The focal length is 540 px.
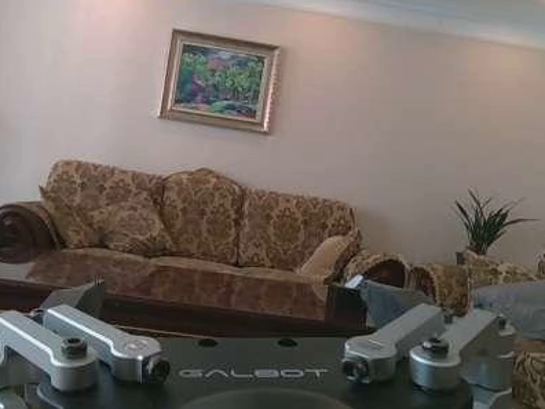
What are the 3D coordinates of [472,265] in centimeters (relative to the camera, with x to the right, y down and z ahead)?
(97.1, 29.1, 279.2)

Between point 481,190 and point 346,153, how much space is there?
1.043m

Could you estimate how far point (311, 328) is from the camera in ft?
5.785

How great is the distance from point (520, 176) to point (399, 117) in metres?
1.015

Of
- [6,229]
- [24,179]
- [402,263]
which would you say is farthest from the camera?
[24,179]

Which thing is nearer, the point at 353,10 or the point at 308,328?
the point at 308,328

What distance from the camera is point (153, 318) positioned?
1707 mm

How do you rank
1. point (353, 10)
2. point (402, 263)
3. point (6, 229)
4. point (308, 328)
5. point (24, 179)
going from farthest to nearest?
point (353, 10) > point (24, 179) > point (402, 263) > point (6, 229) > point (308, 328)

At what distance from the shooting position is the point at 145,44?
3695 mm

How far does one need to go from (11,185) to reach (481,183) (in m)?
3.377

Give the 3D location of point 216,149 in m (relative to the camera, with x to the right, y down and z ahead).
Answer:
(-0.400, -0.395, 3.813)

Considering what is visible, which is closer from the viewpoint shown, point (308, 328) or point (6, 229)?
point (308, 328)

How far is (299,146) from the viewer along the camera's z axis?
391.5cm

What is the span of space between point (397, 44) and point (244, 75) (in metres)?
1.165

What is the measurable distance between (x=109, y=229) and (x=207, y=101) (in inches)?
47.44

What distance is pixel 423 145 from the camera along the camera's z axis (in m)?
4.075

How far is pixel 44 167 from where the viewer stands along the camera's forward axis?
11.791 feet

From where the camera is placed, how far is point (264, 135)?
387.0 centimetres

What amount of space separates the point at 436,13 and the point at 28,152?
3.150 metres

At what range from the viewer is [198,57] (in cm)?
375.9

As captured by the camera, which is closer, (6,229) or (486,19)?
(6,229)

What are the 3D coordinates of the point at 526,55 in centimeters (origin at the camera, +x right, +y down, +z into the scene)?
(190.6, -113.1, 422.9)

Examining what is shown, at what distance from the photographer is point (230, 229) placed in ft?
11.565
